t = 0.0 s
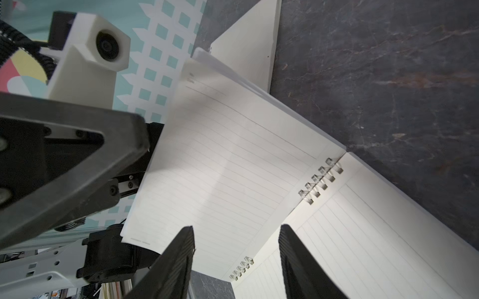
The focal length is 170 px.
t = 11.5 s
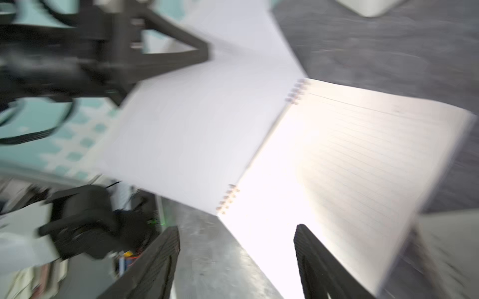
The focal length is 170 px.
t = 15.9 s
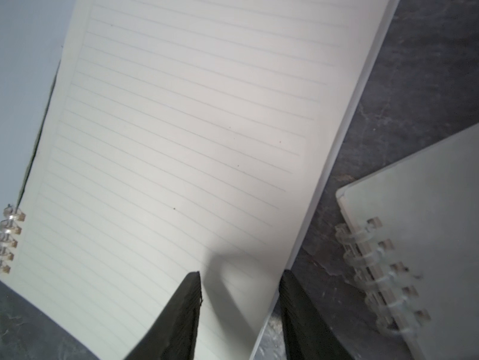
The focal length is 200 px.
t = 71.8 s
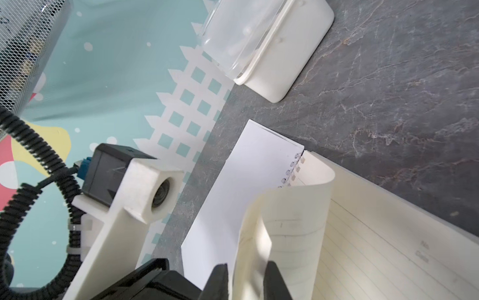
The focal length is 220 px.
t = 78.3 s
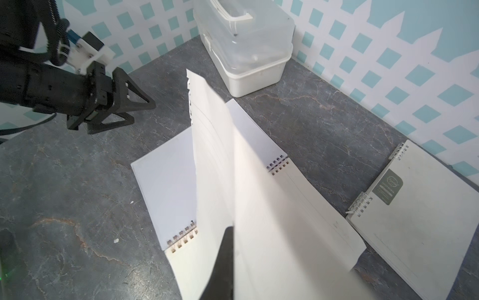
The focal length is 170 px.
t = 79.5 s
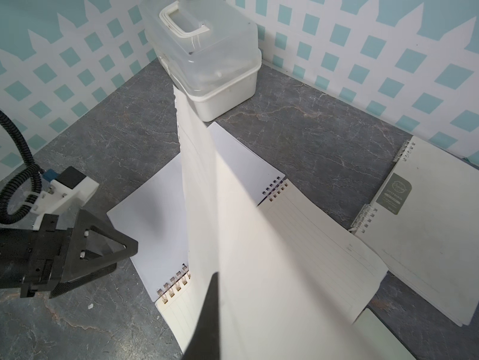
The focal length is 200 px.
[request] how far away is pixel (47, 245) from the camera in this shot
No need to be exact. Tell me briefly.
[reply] Approximately 19 cm.
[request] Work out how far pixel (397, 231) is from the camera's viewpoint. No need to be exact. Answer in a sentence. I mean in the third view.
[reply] I'd estimate 9 cm.
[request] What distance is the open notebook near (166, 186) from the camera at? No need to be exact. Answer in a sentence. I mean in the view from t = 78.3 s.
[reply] It's roughly 32 cm from the lens.
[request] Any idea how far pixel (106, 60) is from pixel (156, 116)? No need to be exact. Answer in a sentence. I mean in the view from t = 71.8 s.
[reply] It comes to 15 cm.
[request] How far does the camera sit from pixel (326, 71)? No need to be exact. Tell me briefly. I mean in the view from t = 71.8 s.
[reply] Looks like 28 cm.
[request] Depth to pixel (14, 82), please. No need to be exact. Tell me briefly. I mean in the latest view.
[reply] Somewhere near 36 cm.
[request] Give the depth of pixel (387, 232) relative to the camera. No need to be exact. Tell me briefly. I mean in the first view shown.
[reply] Looks like 12 cm.
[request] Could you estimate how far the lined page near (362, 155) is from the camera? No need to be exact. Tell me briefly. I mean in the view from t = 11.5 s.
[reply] Depth: 20 cm.
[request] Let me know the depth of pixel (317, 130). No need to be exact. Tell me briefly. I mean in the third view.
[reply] Roughly 10 cm from the viewpoint.
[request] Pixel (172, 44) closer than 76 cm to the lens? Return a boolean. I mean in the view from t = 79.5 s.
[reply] True
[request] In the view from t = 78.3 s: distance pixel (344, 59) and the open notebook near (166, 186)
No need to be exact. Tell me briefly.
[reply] Estimated: 49 cm.
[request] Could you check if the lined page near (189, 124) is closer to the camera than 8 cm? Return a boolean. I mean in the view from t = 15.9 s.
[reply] False
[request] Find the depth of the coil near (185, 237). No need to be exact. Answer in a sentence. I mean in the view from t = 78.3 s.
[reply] Its depth is about 28 cm.
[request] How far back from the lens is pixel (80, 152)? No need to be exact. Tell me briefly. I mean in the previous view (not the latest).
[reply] Around 36 cm.
